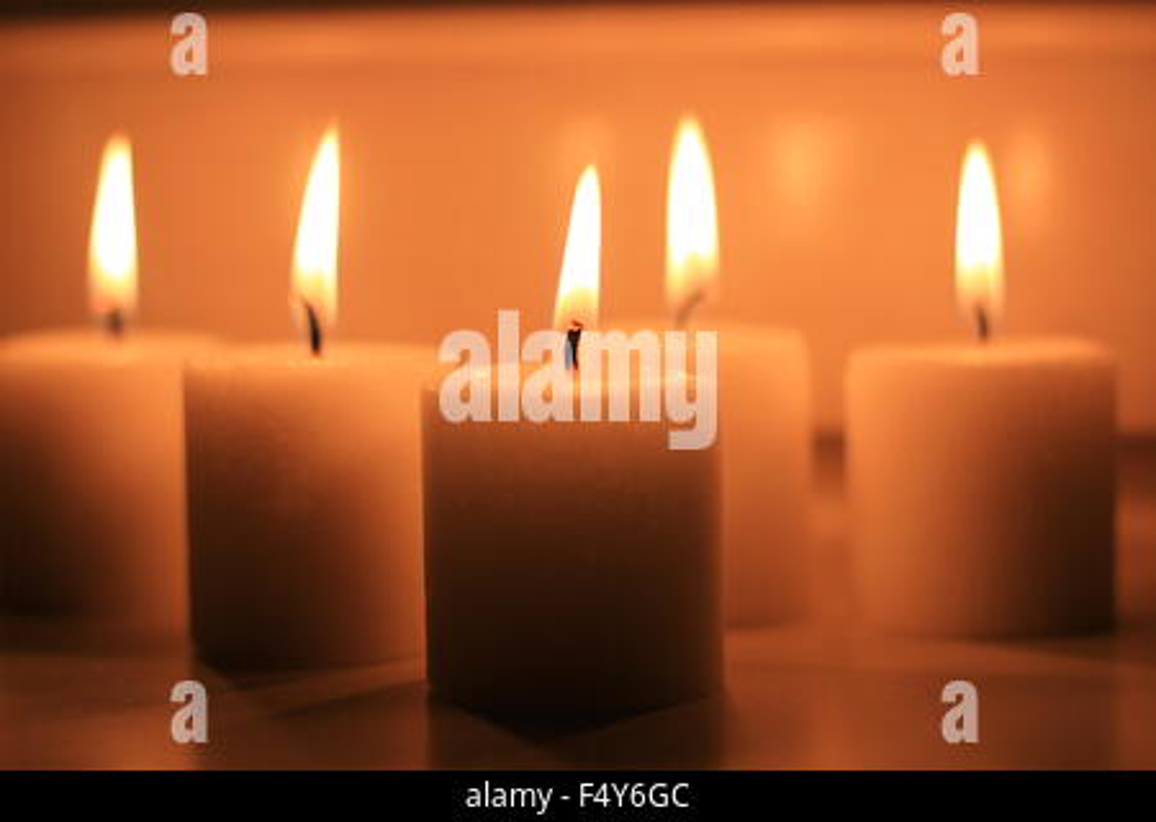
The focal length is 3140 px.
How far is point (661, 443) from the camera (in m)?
0.517
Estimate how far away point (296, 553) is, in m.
0.554
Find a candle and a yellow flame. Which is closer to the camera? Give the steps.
Candle: at (571, 543), depth ≈ 51.4 cm
Yellow flame: at (689, 222), depth ≈ 60.4 cm
Comparison: 51.4 < 60.4
Closer to the camera: candle
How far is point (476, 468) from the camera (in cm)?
51.8
